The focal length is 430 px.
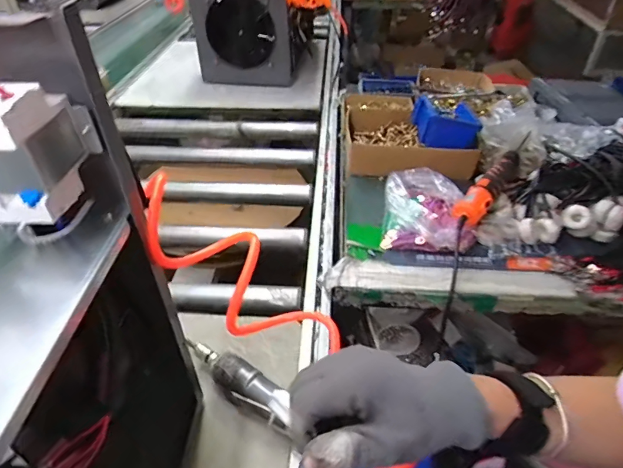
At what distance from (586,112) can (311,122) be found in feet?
2.133

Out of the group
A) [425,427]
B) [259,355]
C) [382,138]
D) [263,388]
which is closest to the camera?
[425,427]

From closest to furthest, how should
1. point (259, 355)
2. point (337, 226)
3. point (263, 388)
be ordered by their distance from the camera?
point (263, 388) < point (259, 355) < point (337, 226)

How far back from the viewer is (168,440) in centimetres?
48.9

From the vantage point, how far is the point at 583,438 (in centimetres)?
34.8

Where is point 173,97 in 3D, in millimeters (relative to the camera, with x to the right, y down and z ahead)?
(-436, -429, 1345)

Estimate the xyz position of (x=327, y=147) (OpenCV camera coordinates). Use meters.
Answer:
(0.039, -0.207, 1.025)

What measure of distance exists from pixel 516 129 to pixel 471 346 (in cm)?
46.5

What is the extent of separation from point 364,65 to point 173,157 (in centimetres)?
183.2

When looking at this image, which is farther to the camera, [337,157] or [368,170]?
[337,157]

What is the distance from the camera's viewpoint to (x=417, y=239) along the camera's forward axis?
68.5 centimetres

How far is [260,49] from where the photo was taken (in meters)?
1.207

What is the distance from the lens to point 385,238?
700 millimetres

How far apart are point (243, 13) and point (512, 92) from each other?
28.61 inches

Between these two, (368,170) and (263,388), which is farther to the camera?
(368,170)

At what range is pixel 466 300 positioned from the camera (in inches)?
25.08

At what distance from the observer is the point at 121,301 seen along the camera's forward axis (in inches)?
15.03

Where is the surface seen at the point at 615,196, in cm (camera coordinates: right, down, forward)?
(49.3, -6.2, 69.4)

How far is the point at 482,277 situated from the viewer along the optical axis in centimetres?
64.6

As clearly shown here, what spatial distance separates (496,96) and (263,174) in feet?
1.963

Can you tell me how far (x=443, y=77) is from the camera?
113.4 cm

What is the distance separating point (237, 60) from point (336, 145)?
0.462m

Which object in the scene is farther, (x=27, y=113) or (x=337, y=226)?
(x=337, y=226)
